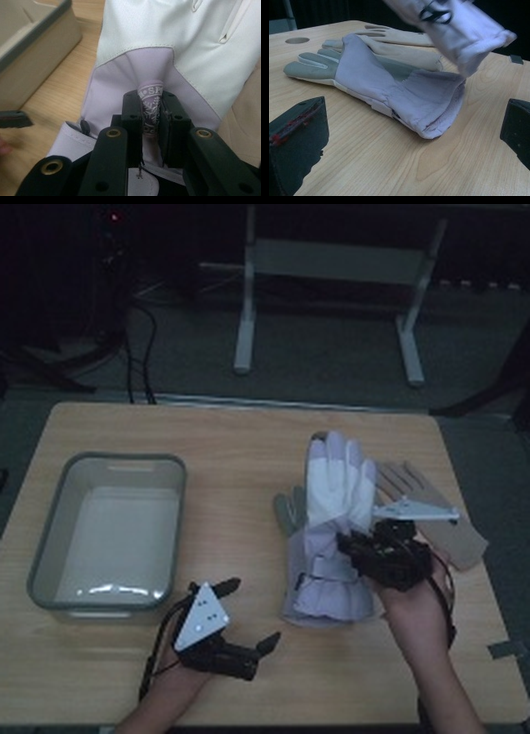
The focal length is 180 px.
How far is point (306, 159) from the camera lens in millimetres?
69

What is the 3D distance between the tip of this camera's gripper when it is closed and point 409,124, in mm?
56

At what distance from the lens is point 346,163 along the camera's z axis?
0.147m

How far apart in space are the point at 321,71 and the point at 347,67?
1.67 inches

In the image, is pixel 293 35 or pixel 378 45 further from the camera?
pixel 293 35

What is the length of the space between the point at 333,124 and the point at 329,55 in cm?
14.2

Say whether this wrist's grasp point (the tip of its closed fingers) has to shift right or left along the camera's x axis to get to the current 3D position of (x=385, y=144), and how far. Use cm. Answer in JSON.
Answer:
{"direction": "left", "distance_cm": 2.2}

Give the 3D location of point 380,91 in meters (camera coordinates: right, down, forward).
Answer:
(-0.021, -0.008, 0.192)

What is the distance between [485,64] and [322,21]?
1.116 m

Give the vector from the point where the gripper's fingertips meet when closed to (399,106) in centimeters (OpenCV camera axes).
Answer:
(-0.9, 0.1, 6.0)

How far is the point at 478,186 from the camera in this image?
13.8 centimetres

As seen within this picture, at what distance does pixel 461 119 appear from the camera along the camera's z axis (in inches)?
8.02

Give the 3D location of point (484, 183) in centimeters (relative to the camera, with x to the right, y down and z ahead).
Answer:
(6.7, 6.8, 14.0)

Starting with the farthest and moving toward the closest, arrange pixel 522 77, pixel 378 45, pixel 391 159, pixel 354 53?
1. pixel 378 45
2. pixel 522 77
3. pixel 354 53
4. pixel 391 159

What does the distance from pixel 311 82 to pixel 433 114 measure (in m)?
0.180

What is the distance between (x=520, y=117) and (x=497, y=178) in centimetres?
9.2

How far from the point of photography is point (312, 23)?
1153 mm

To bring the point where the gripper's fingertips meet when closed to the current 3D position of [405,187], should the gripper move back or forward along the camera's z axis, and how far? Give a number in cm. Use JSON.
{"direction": "forward", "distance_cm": 2.0}

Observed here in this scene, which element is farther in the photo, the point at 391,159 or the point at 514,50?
the point at 514,50

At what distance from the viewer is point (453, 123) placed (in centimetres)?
19.8

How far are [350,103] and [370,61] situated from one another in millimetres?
60

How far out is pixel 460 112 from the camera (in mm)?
215

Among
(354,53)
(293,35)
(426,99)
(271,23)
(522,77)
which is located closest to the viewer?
(426,99)

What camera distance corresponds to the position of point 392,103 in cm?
17.8

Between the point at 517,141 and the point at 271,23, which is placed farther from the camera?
the point at 271,23

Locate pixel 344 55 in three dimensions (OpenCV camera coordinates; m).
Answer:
(-0.073, -0.057, 0.233)

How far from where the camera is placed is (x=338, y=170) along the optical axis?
0.466 feet
